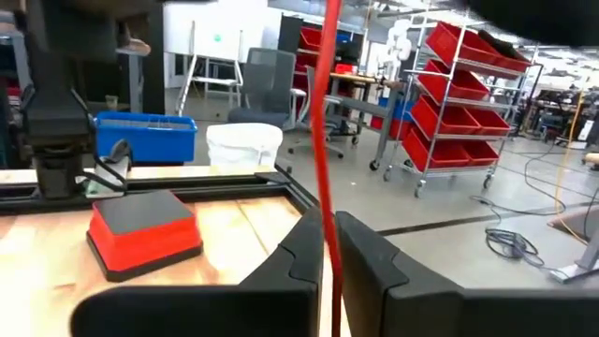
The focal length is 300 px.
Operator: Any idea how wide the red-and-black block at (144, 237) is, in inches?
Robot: Approx. 4.9 inches
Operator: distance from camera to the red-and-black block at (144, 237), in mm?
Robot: Approx. 340 millimetres
